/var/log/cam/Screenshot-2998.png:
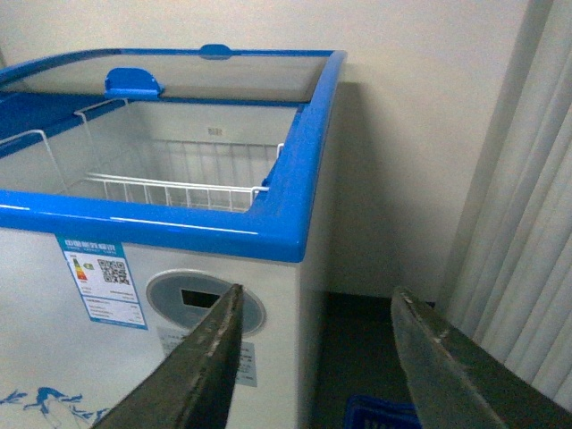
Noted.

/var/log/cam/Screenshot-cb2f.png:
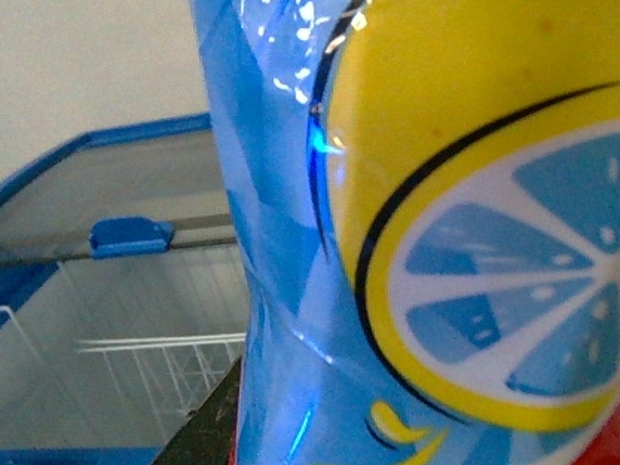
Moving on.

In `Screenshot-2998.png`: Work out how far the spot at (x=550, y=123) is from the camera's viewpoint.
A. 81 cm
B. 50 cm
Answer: B. 50 cm
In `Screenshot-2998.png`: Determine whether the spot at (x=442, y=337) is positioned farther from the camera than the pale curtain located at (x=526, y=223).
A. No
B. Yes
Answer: A. No
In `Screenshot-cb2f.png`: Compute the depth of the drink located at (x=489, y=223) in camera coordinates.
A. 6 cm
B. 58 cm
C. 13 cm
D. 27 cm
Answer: A. 6 cm
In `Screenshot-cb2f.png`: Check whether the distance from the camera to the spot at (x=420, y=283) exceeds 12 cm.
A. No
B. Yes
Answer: A. No
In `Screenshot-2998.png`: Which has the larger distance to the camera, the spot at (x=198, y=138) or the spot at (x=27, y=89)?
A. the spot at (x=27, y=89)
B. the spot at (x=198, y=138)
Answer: B. the spot at (x=198, y=138)
